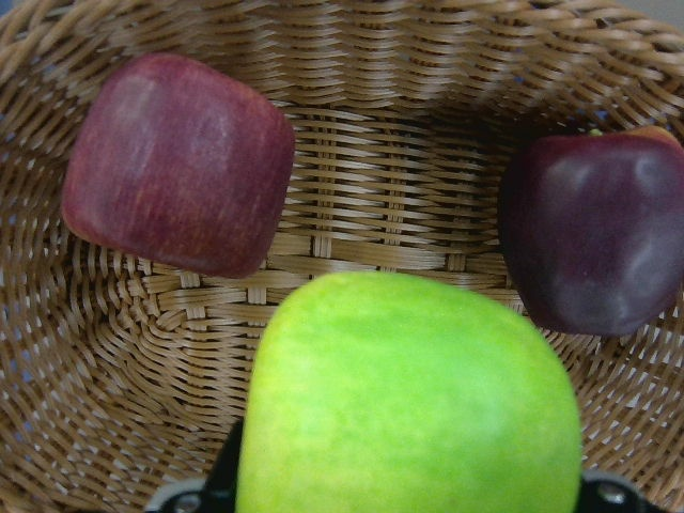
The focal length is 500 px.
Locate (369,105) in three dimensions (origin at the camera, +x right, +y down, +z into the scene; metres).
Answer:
(0.011, -0.067, 0.219)

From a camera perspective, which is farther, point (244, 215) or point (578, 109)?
point (578, 109)

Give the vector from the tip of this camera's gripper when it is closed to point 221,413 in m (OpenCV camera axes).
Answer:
(-0.071, 0.018, 0.080)

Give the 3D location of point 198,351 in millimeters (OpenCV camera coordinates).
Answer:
(-68, 44, 233)

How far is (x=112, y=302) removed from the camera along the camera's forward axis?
0.738 feet

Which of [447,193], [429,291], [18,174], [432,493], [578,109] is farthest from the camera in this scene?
[447,193]

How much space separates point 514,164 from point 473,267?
53 millimetres

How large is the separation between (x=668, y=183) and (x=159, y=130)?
0.168 m

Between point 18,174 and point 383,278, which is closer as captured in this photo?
point 383,278

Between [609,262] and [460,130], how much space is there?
0.087m

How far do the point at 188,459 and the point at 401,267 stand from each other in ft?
0.441

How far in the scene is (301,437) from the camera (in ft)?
0.371

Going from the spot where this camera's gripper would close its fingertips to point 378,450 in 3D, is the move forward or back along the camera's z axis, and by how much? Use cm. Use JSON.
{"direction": "back", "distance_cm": 5.1}

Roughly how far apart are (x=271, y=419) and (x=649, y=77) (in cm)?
17.6

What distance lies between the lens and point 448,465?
10.9 cm

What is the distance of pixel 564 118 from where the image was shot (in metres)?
0.215

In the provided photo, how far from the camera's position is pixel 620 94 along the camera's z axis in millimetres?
193

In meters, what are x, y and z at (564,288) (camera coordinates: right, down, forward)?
(0.085, 0.012, 0.192)

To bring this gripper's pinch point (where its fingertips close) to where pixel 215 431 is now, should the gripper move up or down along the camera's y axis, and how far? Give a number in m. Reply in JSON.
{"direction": "down", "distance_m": 0.028}

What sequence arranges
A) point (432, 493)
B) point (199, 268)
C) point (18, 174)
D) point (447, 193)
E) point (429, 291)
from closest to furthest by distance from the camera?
point (432, 493) < point (429, 291) < point (199, 268) < point (18, 174) < point (447, 193)

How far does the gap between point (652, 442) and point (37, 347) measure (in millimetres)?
266

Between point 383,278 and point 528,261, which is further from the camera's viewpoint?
point 528,261

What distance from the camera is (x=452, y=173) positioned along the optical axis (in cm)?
22.9

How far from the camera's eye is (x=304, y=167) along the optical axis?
0.736 ft

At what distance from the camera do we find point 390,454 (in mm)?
109

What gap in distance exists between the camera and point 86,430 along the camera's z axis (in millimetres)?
215

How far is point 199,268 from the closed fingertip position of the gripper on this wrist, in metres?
0.080
